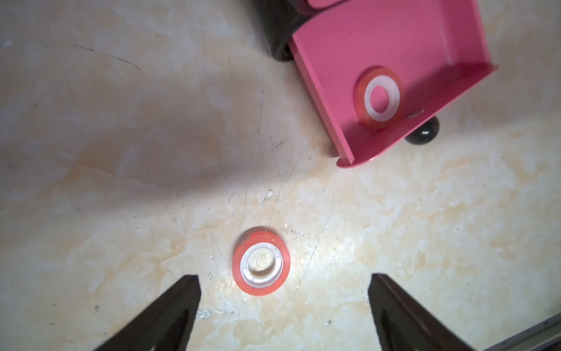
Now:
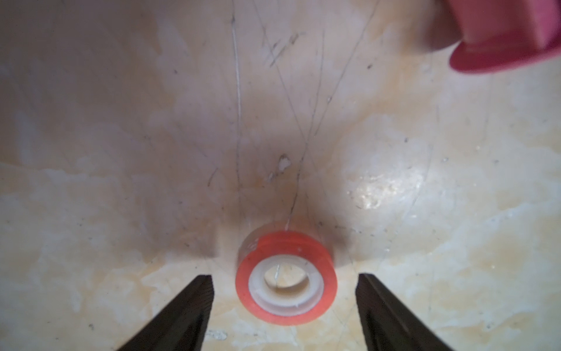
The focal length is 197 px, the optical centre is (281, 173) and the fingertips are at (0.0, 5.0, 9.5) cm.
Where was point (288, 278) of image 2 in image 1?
[262, 264]
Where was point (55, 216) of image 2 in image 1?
[119, 209]
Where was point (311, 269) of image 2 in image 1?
[277, 253]
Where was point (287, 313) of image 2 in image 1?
[259, 286]
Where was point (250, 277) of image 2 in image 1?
[242, 258]
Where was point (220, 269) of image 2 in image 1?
[221, 256]
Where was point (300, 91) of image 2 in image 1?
[281, 163]
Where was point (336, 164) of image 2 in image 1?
[294, 197]
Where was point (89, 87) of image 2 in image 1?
[180, 142]
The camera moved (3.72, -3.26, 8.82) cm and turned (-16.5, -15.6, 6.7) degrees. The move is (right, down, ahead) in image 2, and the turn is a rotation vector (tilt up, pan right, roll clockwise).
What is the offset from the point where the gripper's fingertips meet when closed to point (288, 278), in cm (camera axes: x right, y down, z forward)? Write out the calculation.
Match in image 1: (262, 264)
Lens distortion: small
With the camera's turn undone = (262, 264) rotated by (16.5, 15.6, -6.7) degrees = (323, 201)
Disparity in y = 201 - 278 = -77 px
Pixels from centre = 201 - 173 = 28 px
Depth = (focal length * move down - pixels from centre * move ahead) / disparity = (197 * (-3.26) - 28 * 8.82) / (-77) = (-642.22 - 246.96) / (-77) = -889.18 / (-77) = 11.5 cm
Right of the camera: about 0.4 cm
Down from the camera: about 5.8 cm
Offset = (right, down, depth) - fingertips = (0.4, 5.8, 11.5) - (0.0, 5.0, 9.5) = (0.4, 0.8, 2.0) cm
Between the fingers? maybe
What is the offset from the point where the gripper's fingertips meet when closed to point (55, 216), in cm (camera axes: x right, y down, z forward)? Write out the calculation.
Match in image 1: (119, 209)
Lens distortion: small
With the camera's turn undone = (119, 209) rotated by (16.5, 15.6, -6.7) degrees = (197, 163)
Disparity in x = 197 - 55 = 142 px
Pixels from centre = 197 - 281 = -84 px
Depth = (focal length * move right - pixels from centre * move ahead) / disparity = (197 * 3.72 - (-84) * 8.82) / 142 = (732.84 - (-740.88)) / 142 = 1473.72 / 142 = 10.4 cm
Right of the camera: about -12.0 cm
Down from the camera: about 2.1 cm
Offset = (right, down, depth) - fingertips = (-12.0, 2.1, 10.4) - (0.0, 5.0, 9.5) = (-12.0, -2.9, 0.9) cm
Between the fingers? no
